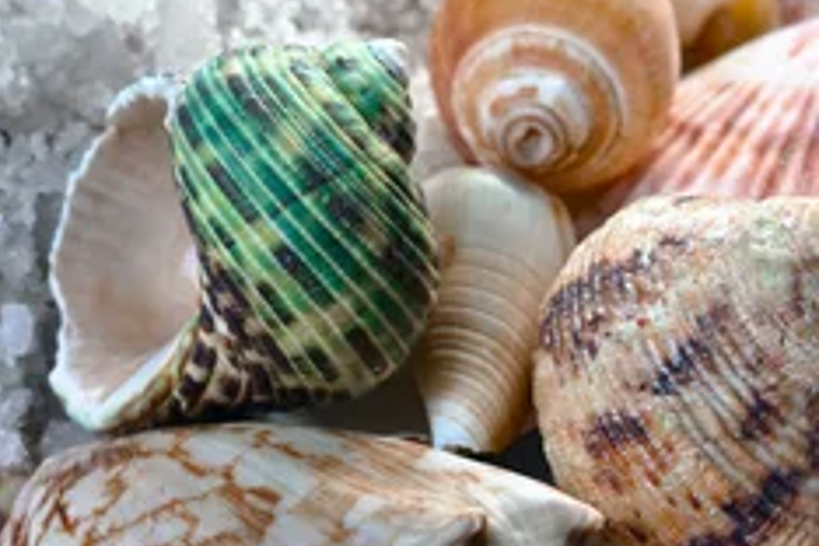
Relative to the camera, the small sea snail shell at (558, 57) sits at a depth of 34.9 centimeters.
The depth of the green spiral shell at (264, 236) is 31.3 centimeters.
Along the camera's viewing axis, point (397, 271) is 31.9 centimeters out.
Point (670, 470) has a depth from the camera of 30.9 centimeters.
